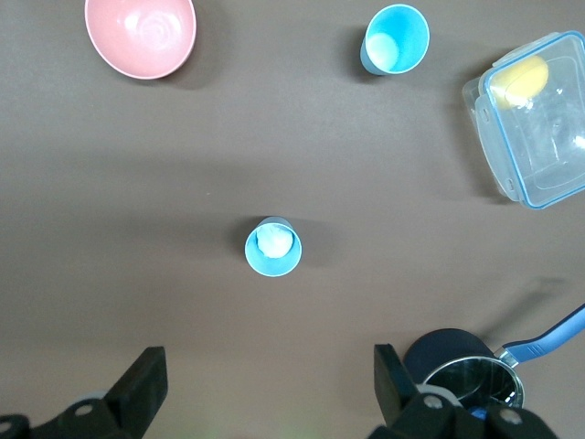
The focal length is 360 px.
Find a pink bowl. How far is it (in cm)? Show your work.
Position in the image: (140, 35)
Edges: (90, 39), (195, 39)
Size in pixels = 195 - 90 = 105 px
Actual size ≈ 12.8 cm
Distance = focal length · actual size / size in pixels = 360 · 12.8 / 105 = 43.9 cm
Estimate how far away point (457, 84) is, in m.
0.50
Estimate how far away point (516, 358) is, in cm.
53.4
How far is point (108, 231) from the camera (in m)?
0.55
